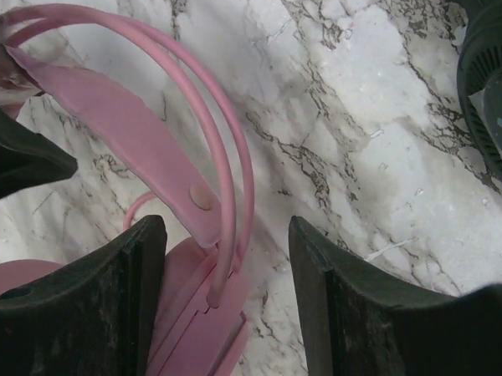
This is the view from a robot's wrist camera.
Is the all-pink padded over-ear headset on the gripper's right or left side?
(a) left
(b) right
a
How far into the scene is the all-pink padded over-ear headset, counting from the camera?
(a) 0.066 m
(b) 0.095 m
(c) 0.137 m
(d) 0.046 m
c
